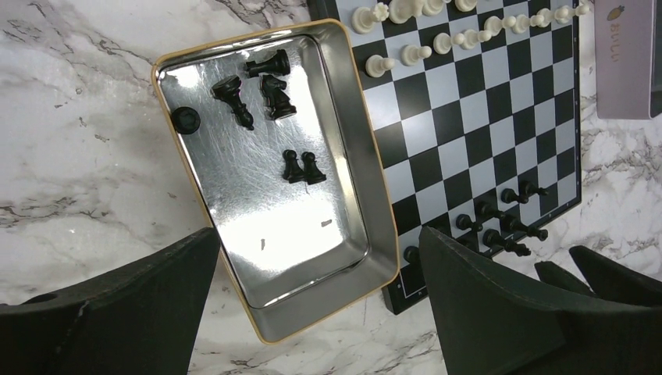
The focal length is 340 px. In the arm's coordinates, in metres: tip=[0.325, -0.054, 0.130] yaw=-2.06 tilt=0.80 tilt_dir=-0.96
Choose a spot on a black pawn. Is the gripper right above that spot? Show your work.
Black pawn: at (295, 176)
Where the gripper would land: (257, 192)
Offset right in the picture ≈ 0.026 m
Offset up in the picture ≈ 0.011 m
Picture right, in the arm's axes = (cos(yaw), sin(yaw)) = (cos(-2.06), sin(-2.06)) = (-0.470, -0.883)
Picture up, in the arm's axes = (-sin(yaw), cos(yaw)) = (0.883, -0.470)
Move = offset right × picture right + offset up × picture up = 0.026 × (-0.470, -0.883) + 0.011 × (0.883, -0.470) = (-0.003, -0.028) m
New position = tip + move = (0.325, -0.054) + (-0.003, -0.028) = (0.322, -0.082) m
Distance to move = √((-0.003)² + (-0.028)²) = 0.028 m
Lined up (within 0.02 m)? 0.028 ≥ 0.02, so no
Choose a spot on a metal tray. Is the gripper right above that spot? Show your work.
Metal tray: at (309, 237)
Where the gripper would land: (257, 192)
Offset right in the picture ≈ 0.041 m
Offset up in the picture ≈ -0.041 m
Picture right, in the arm's axes = (cos(yaw), sin(yaw)) = (cos(-2.06), sin(-2.06)) = (-0.470, -0.883)
Picture up, in the arm's axes = (-sin(yaw), cos(yaw)) = (0.883, -0.470)
Move = offset right × picture right + offset up × picture up = 0.041 × (-0.470, -0.883) + (-0.041) × (0.883, -0.470) = (-0.055, -0.017) m
New position = tip + move = (0.325, -0.054) + (-0.055, -0.017) = (0.270, -0.071) m
Distance to move = √((-0.055)² + (-0.017)²) = 0.058 m
Lined up (within 0.02 m)? 0.058 ≥ 0.02, so no
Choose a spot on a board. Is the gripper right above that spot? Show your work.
Board: at (475, 111)
Where the gripper would land: (257, 192)
Offset right in the picture ≈ 0.193 m
Offset up in the picture ≈ 0.062 m
Picture right, in the arm's axes = (cos(yaw), sin(yaw)) = (cos(-2.06), sin(-2.06)) = (-0.470, -0.883)
Picture up, in the arm's axes = (-sin(yaw), cos(yaw)) = (0.883, -0.470)
Move = offset right × picture right + offset up × picture up = 0.193 × (-0.470, -0.883) + 0.062 × (0.883, -0.470) = (-0.036, -0.200) m
New position = tip + move = (0.325, -0.054) + (-0.036, -0.200) = (0.289, -0.254) m
Distance to move = √((-0.036)² + (-0.200)²) = 0.203 m
Lined up (within 0.02 m)? 0.203 ≥ 0.02, so no
